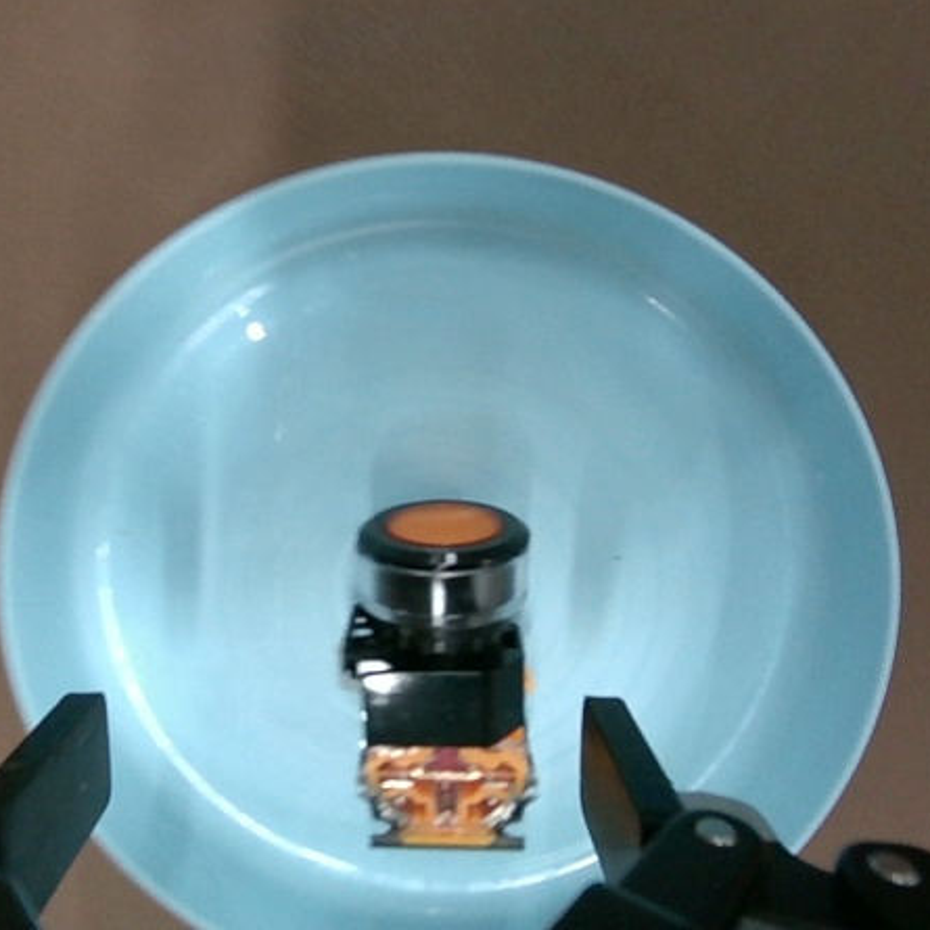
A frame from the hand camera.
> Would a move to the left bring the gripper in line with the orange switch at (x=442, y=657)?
Nope.
